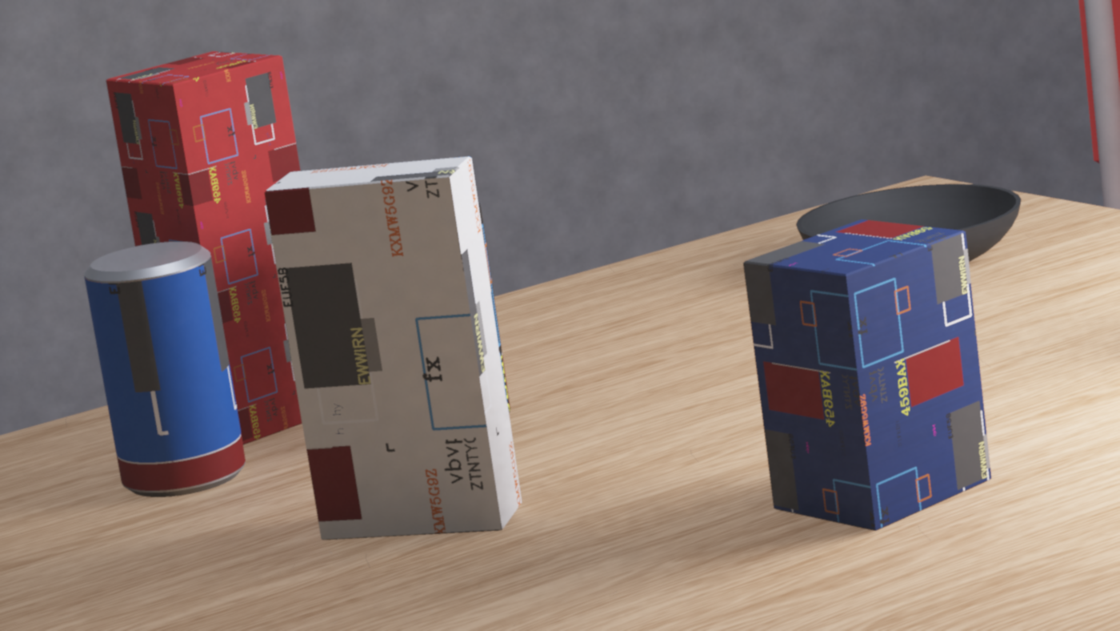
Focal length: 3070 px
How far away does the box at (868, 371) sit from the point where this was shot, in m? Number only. 1.38
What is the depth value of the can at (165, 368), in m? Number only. 1.58
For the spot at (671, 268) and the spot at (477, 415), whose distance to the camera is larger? spot at (671, 268)
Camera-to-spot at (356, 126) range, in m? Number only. 4.75
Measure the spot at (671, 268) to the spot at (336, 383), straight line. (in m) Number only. 0.49
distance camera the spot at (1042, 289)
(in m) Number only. 1.76
